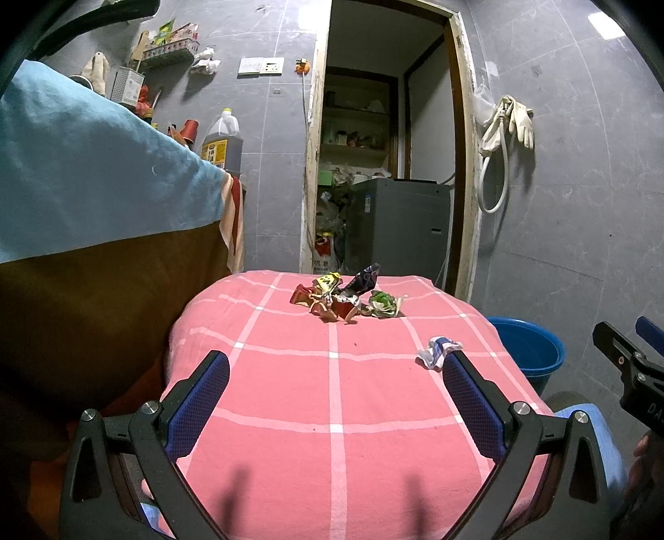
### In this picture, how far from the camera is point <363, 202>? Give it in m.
1.4 metres

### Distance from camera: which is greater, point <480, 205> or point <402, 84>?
Point <402, 84>

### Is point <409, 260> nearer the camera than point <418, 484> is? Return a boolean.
False

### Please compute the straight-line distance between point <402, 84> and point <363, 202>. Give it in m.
1.5 metres

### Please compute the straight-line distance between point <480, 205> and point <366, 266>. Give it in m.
0.7 metres

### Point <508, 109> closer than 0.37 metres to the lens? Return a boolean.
False

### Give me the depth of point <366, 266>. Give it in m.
1.4 metres

